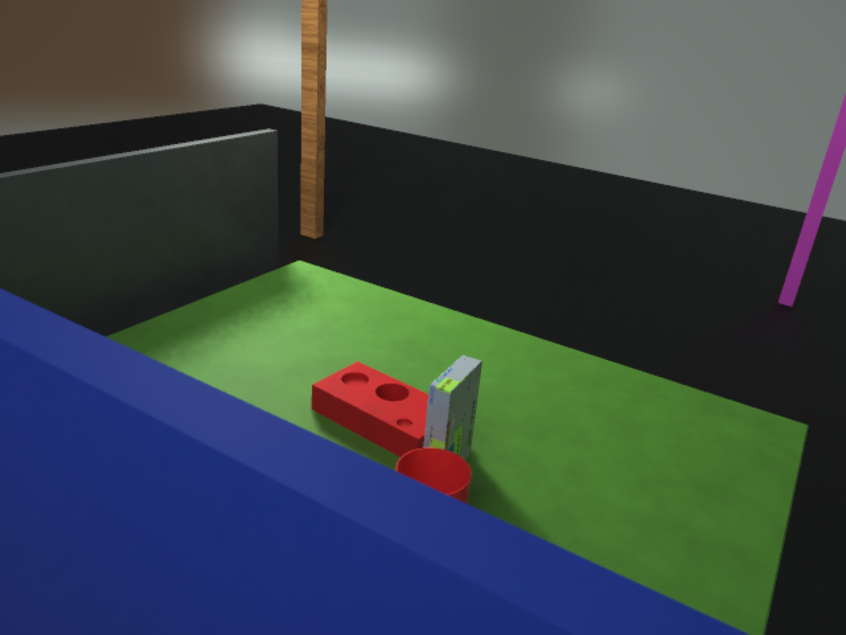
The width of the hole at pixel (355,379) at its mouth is 1.4 inches.
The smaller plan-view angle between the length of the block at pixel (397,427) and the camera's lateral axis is 37 deg.
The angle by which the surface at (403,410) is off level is 0 deg.
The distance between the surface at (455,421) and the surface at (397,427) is 3.4 inches.
